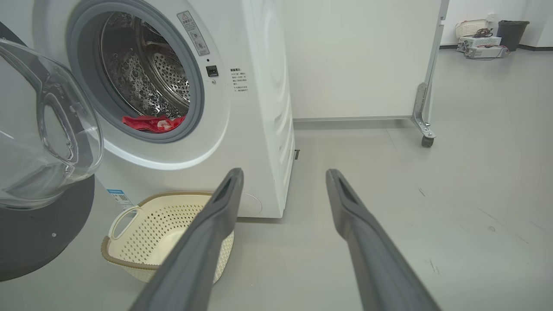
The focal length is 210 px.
the spot at pixel (320, 76) camera distance: 35.9 inches
camera-to-spot at pixel (361, 143) distance: 37.3 inches
closer: the spot at pixel (463, 19) or the spot at pixel (249, 144): The spot at pixel (249, 144)
closest between the spot at pixel (253, 114) and the spot at pixel (380, 115): The spot at pixel (253, 114)
lens-to-spot at pixel (189, 131) distance: 20.3 inches
range the spot at pixel (249, 144) to the spot at pixel (380, 115): 29.6 inches
